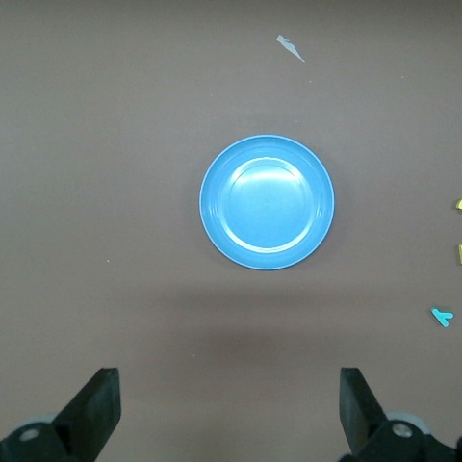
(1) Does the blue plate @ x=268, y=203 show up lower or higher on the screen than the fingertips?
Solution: higher
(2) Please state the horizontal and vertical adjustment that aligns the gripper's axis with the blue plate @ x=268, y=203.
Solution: 1.2 in right, then 2.9 in up
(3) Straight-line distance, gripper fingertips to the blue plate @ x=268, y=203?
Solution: 16.3 in
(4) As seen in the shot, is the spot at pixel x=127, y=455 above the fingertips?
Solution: no
